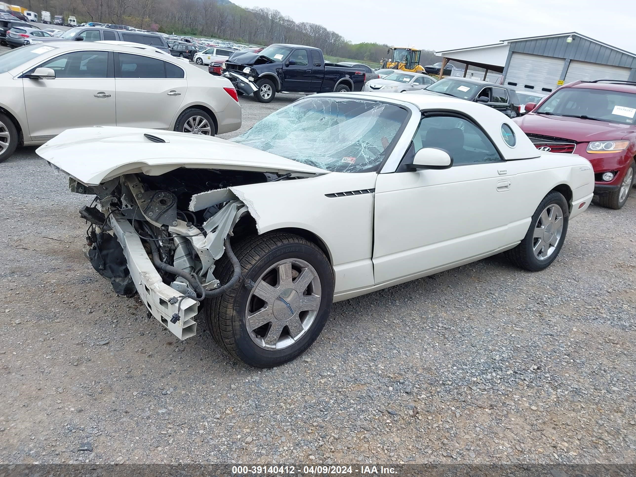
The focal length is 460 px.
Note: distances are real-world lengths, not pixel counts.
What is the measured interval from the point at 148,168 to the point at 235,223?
51cm

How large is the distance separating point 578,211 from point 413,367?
3.04m

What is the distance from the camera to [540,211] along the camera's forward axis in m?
4.24

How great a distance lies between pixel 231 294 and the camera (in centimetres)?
246

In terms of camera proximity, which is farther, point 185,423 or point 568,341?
point 568,341

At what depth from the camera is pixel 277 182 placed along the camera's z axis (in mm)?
2641

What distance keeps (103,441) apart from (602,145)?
24.1 ft

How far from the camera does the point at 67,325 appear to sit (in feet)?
9.92

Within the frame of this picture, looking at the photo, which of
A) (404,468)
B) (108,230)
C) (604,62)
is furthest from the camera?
(604,62)

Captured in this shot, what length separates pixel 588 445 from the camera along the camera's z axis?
240cm

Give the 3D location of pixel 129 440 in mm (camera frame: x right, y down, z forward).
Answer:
(-894, 955, 2188)

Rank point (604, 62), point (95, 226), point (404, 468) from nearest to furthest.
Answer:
point (404, 468) < point (95, 226) < point (604, 62)

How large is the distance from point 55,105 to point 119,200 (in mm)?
4570

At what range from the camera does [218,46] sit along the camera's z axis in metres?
41.9

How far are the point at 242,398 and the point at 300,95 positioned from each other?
19172 millimetres

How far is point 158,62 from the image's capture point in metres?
7.55

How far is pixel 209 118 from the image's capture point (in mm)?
8023

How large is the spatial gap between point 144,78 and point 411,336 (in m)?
6.29

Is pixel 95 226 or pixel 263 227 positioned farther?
pixel 95 226

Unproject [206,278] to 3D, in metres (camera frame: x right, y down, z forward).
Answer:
(-0.60, 0.21, 2.48)

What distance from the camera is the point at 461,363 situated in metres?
3.00

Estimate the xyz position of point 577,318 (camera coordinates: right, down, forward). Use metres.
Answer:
(2.09, 0.64, 3.73)

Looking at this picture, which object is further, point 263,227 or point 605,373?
point 605,373
